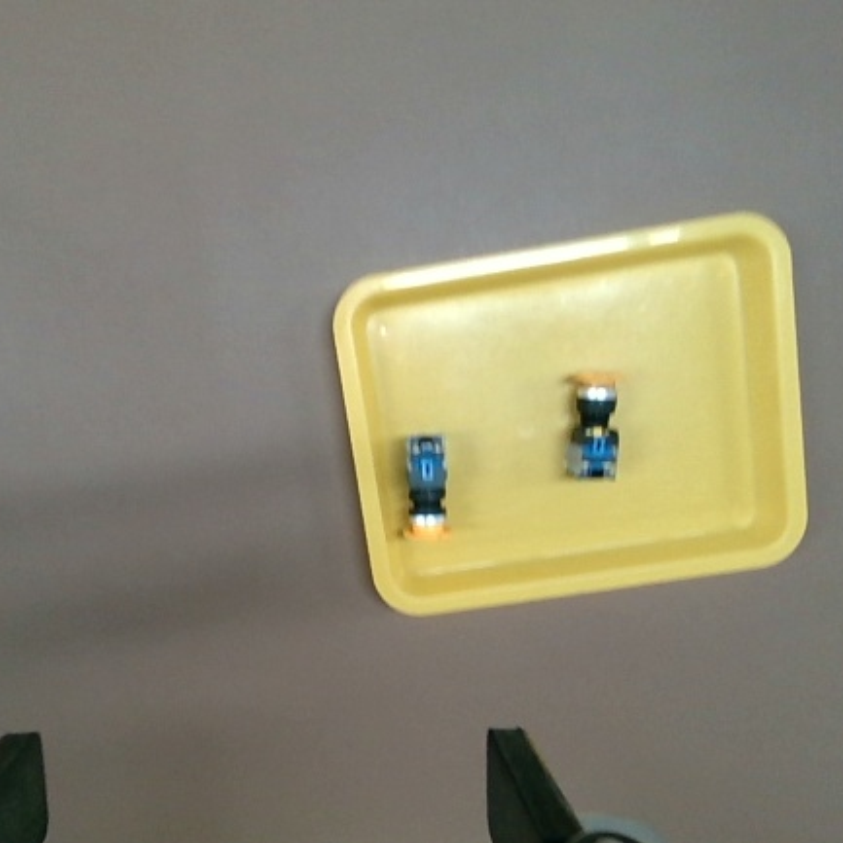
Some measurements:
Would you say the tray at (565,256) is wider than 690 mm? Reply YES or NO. NO
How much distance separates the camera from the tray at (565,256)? Approx. 554 mm
